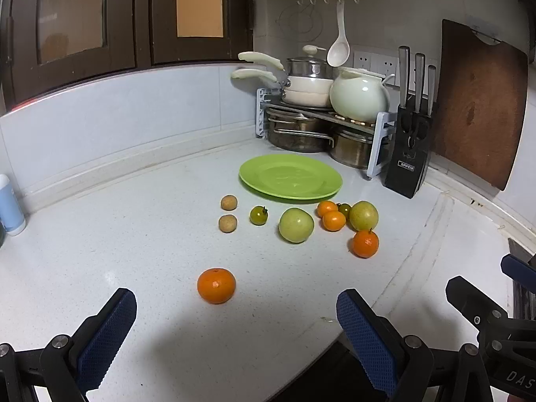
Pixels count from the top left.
In this photo, with respect to the green plate at pixel (288, 176), does the knife block at pixel (409, 162) appear left or right?

Right.

Would a robot that picked up the green plate at pixel (288, 176) and carried it to the orange at pixel (216, 283) need to move it farther from the camera or closer to the camera?

Closer.

Is the orange at pixel (216, 283) wider than a width of 30 mm? True or false?

True.

If the knife block at pixel (409, 162) is the reference, is the orange at pixel (216, 283) farther from the camera or closer?

Closer.

Which direction, right or left, would a robot push the orange at pixel (216, 283) to get it to the knife block at pixel (409, 162)?

Right.

Toward the green plate at pixel (288, 176) in the image: is the orange at pixel (216, 283) moved up or down?

Up.

